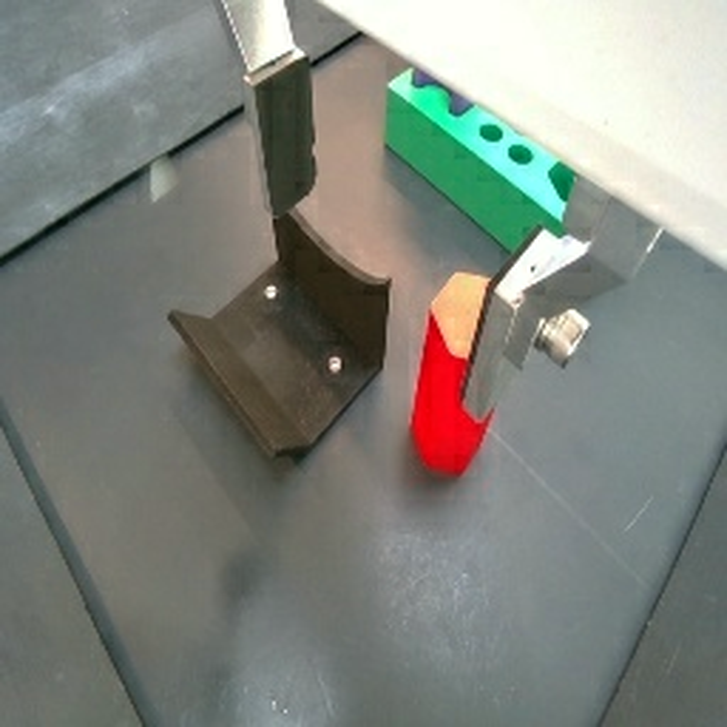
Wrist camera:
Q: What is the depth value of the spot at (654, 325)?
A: 36.5 cm
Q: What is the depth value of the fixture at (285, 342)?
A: 34.5 cm
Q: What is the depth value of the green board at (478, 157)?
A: 38.0 cm
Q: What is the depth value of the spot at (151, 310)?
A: 36.7 cm
